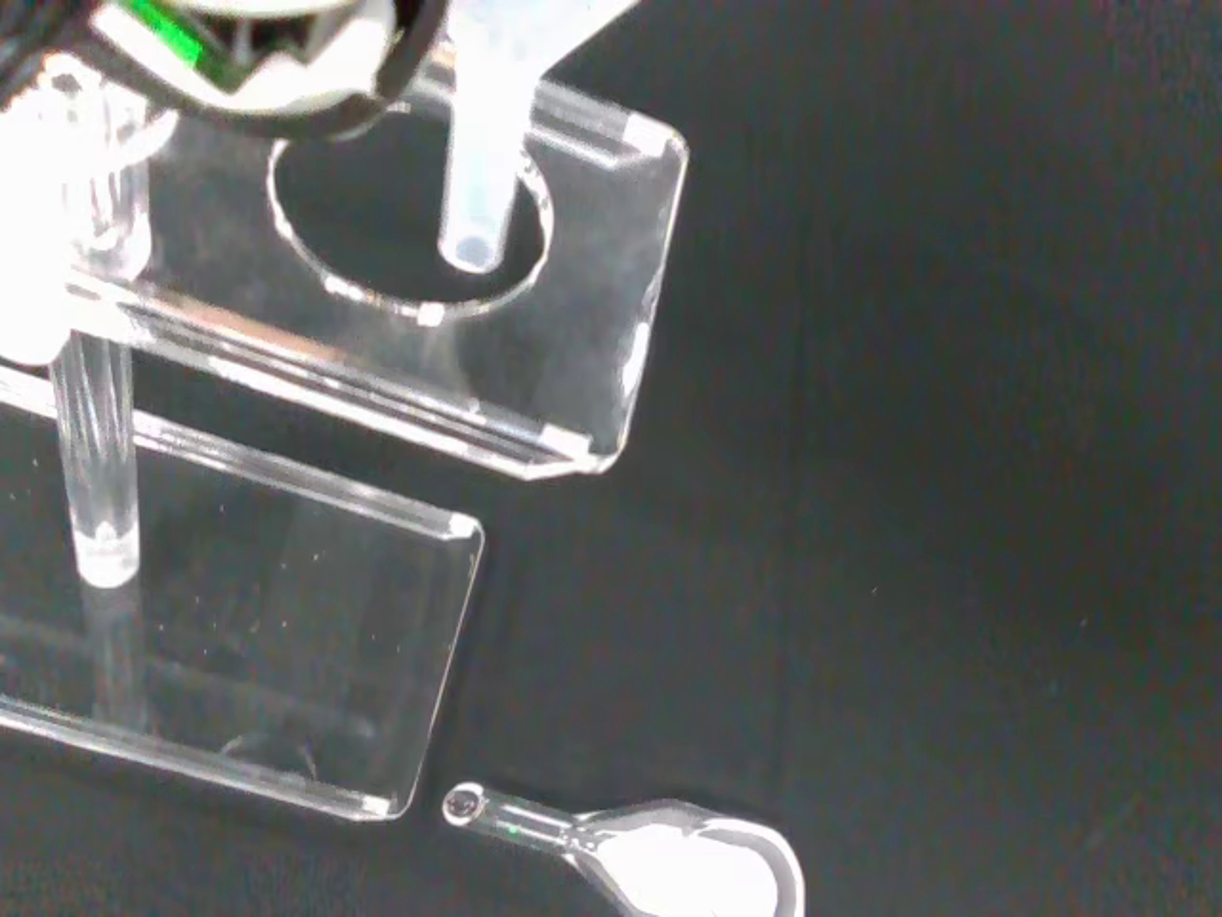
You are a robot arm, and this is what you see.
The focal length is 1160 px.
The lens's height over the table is 0.333 meters.
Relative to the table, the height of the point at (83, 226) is 0.178 meters.
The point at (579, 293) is 0.185 meters above the table.
